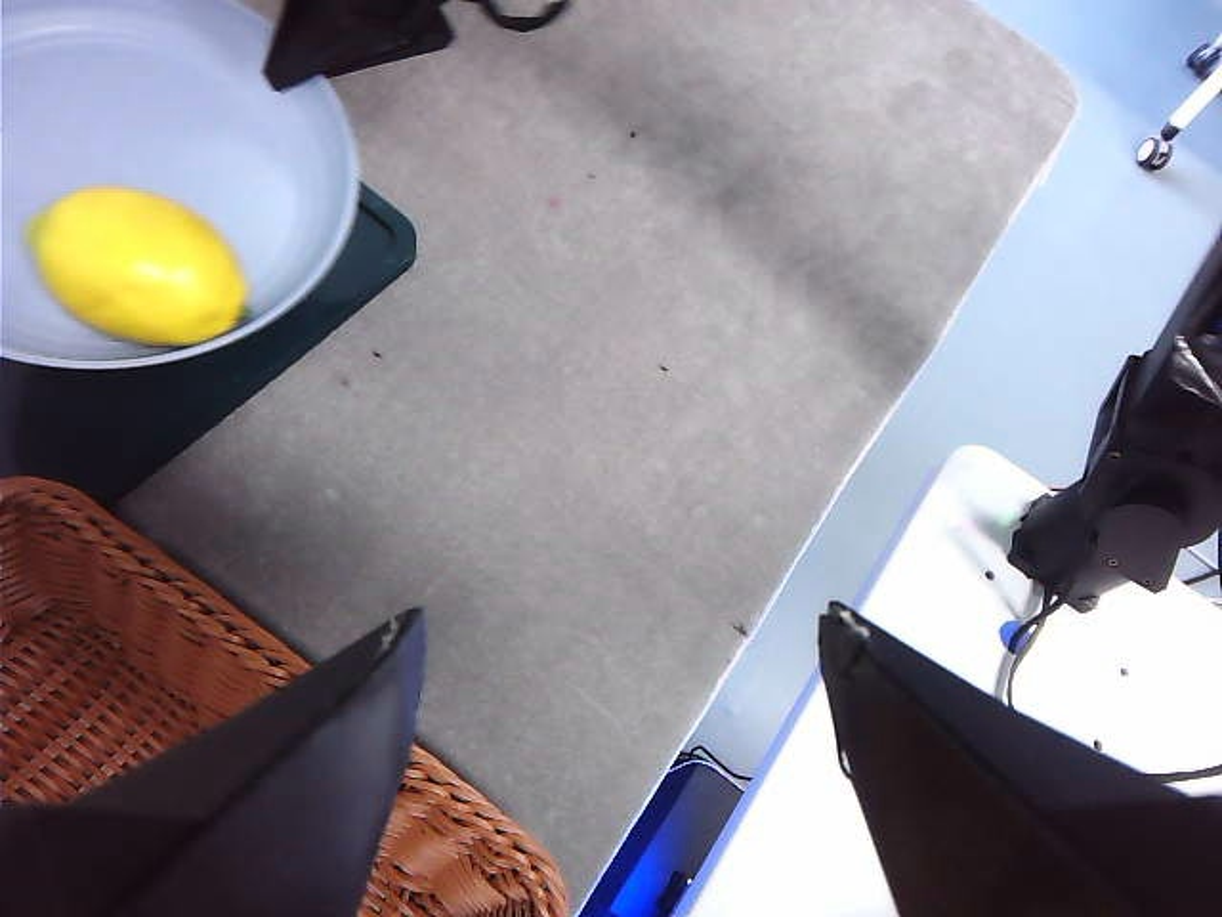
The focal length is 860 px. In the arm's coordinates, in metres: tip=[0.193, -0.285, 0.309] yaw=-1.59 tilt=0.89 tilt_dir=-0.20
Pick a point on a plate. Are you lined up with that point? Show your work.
Plate: pixel (174, 115)
Going straight down, the gripper lands at: (494, 825)
Gap right in the image ≈ -0.175 m
Gap up in the image ≈ 0.303 m
Image right, in the arm's axes = (cos(yaw), sin(yaw)) = (cos(-1.59), sin(-1.59)) = (-0.019, -1.000)
Image up, in the arm's axes = (-sin(yaw), cos(yaw)) = (1.000, -0.019)
Move = gap right · image right + gap up · image up = -0.175 · (-0.019, -1.000) + 0.303 · (1.000, -0.019) = (0.306, 0.169) m
New position = tip + move = (0.193, -0.285) + (0.306, 0.169) = (0.499, -0.116) m
Length of the move = √(0.306² + 0.169²) = 0.350 m
Lined up (within 0.02 m)? 0.350 ≥ 0.02, so no
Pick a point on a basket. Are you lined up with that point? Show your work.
Basket: pixel (134, 669)
Going straight down, the gripper lands at: (494, 825)
Gap right in the image ≈ -0.155 m
Gap up in the image ≈ 0.065 m
Image right, in the arm's axes = (cos(yaw), sin(yaw)) = (cos(-1.59), sin(-1.59)) = (-0.019, -1.000)
Image up, in the arm's axes = (-sin(yaw), cos(yaw)) = (1.000, -0.019)
Move = gap right · image right + gap up · image up = -0.155 · (-0.019, -1.000) + 0.065 · (1.000, -0.019) = (0.068, 0.154) m
New position = tip + move = (0.193, -0.285) + (0.068, 0.154) = (0.261, -0.131) m
Length of the move = √(0.068² + 0.154²) = 0.168 m
Lined up (within 0.02 m)? 0.168 ≥ 0.02, so no
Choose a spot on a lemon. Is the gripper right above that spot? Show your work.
Lemon: pixel (140, 264)
Going straight down, the gripper lands at: (494, 825)
Gap right in the image ≈ -0.164 m
Gap up in the image ≈ 0.206 m
Image right, in the arm's axes = (cos(yaw), sin(yaw)) = (cos(-1.59), sin(-1.59)) = (-0.019, -1.000)
Image up, in the arm's axes = (-sin(yaw), cos(yaw)) = (1.000, -0.019)
Move = gap right · image right + gap up · image up = -0.164 · (-0.019, -1.000) + 0.206 · (1.000, -0.019) = (0.209, 0.160) m
New position = tip + move = (0.193, -0.285) + (0.209, 0.160) = (0.402, -0.125) m
Length of the move = √(0.209² + 0.160²) = 0.263 m
Lined up (within 0.02 m)? 0.263 ≥ 0.02, so no
